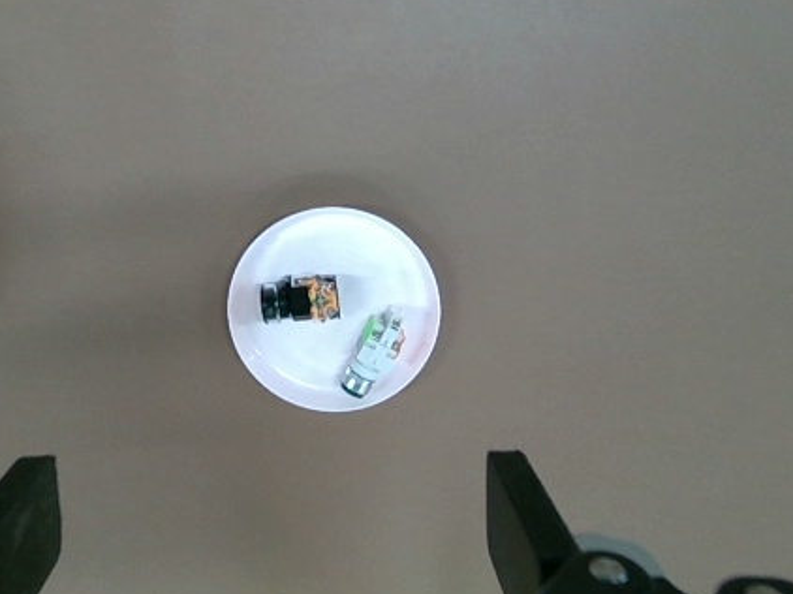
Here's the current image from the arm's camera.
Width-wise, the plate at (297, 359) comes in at 19 cm.
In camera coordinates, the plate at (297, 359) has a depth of 65 cm.
